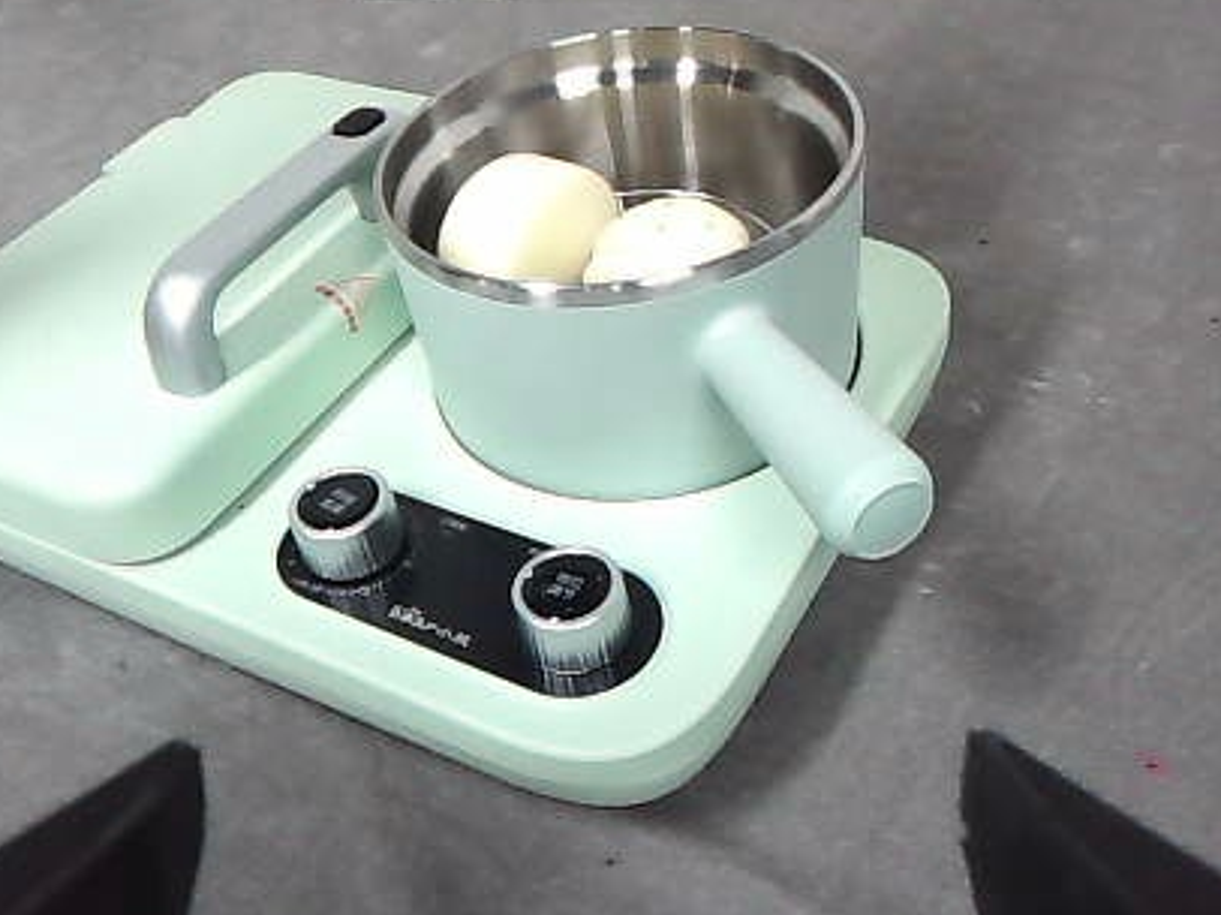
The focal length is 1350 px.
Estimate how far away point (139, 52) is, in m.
0.864
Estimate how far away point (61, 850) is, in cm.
9.9
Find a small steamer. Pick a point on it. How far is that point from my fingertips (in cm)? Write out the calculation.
Where the fingertips would meet: pixel (591, 782), depth ≈ 12.3 cm
Small steamer: pixel (621, 383), depth ≈ 40.0 cm
Forward = object depth - fingertip depth = 40.0 - 12.3 = 27.7 cm
Right of the fingertips ≈ 1.1 cm
Down from the fingertips ≈ -5.1 cm
Distance = √(forward² + right² + down²) = √(27.7² + 1.1² + (-5.1)²) = 28.2 cm
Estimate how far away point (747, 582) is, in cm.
40.4
